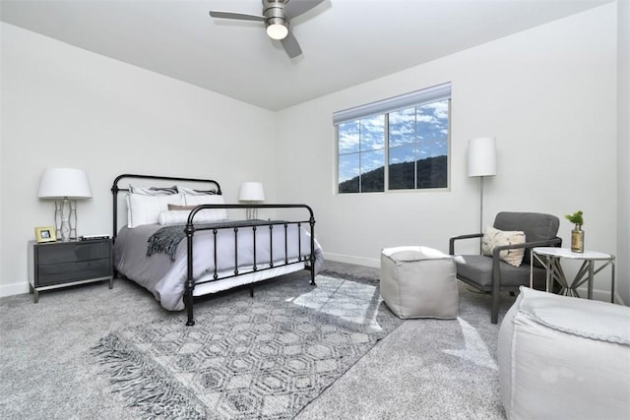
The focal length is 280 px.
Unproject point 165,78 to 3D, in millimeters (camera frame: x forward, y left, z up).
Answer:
(3701, 1986, 1757)

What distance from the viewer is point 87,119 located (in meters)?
3.10

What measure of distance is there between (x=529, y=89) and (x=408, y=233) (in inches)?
75.0

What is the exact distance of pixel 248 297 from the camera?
8.37 ft

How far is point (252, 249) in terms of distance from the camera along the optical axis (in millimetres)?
2438

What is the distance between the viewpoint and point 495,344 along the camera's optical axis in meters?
1.67

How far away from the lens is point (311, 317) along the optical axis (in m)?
2.10

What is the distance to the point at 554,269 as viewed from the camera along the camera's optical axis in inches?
76.2

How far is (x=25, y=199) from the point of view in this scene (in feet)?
8.96

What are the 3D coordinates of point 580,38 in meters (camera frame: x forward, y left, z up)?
(2.46, -2.35, 1.52)

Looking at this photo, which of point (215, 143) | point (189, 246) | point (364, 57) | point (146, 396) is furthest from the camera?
point (215, 143)

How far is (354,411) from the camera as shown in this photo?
1135 mm

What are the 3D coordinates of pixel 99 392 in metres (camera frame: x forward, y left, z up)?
(1.25, 0.96, -0.82)

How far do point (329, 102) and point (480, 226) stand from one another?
108 inches

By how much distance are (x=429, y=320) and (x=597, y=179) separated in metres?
1.96

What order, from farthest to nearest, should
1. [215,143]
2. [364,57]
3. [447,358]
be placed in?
1. [215,143]
2. [364,57]
3. [447,358]

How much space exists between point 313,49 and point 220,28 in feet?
3.18

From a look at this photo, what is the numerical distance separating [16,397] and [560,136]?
4083mm

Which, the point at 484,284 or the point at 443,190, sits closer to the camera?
the point at 484,284

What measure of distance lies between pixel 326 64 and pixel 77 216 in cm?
330

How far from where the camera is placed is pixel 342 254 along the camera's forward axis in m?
4.19

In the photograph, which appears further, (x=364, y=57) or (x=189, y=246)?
(x=364, y=57)
